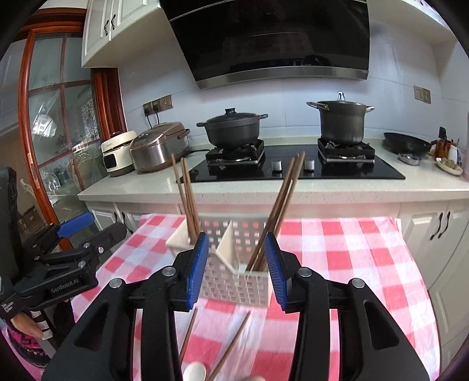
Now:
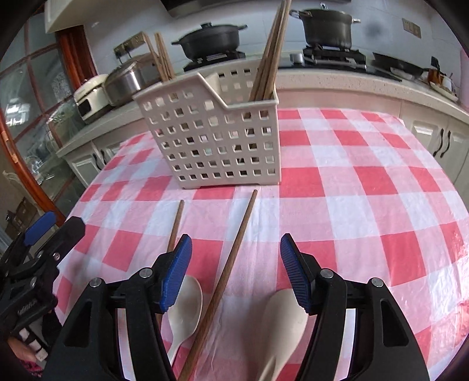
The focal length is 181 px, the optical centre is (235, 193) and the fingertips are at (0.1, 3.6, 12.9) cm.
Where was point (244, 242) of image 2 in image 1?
[235, 346]
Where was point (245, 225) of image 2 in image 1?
[238, 336]
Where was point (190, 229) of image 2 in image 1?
[200, 330]
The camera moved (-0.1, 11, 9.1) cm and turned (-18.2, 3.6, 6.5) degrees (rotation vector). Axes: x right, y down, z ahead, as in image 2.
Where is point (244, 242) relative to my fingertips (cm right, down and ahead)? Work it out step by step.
In image 1: (235, 346)
Lens distortion: too large to triangulate
Depth ≈ 17.7 cm
Right of the camera = (x - centre x) * depth / focal length = (244 - 235) * 17.7 / 181 = 0.9 cm
Down from the camera = (y - centre y) * depth / focal length = (242 - 193) * 17.7 / 181 = 4.8 cm
Offset = (right, down, depth) - fingertips = (0.9, 4.8, 17.7) - (0.1, 3.6, 12.9) = (0.8, 1.2, 4.8) cm
Between the fingers? no
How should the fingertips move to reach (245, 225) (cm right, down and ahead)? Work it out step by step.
In image 1: (238, 336)
Lens distortion: too large to triangulate
Depth ≈ 19.1 cm
Right of the camera = (x - centre x) * depth / focal length = (245 - 235) * 19.1 / 181 = 1.1 cm
Down from the camera = (y - centre y) * depth / focal length = (225 - 193) * 19.1 / 181 = 3.4 cm
Offset = (right, down, depth) - fingertips = (1.1, 3.4, 19.1) - (0.1, 3.6, 12.9) = (1.0, -0.2, 6.2) cm
Between the fingers? no
